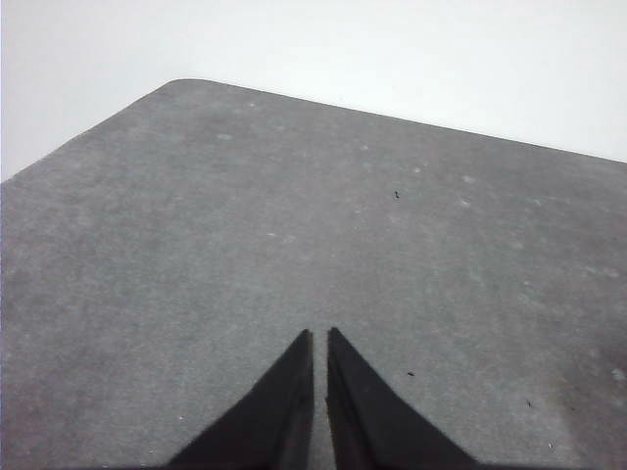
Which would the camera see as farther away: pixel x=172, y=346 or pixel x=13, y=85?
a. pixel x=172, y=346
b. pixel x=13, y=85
b
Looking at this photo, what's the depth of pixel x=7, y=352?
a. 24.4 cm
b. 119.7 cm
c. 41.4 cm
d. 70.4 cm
a
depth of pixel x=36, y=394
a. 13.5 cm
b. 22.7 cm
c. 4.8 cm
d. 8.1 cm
b
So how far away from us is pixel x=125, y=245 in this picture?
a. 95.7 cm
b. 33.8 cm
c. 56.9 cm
b
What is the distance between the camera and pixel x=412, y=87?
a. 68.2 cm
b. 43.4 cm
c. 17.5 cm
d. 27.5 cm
a
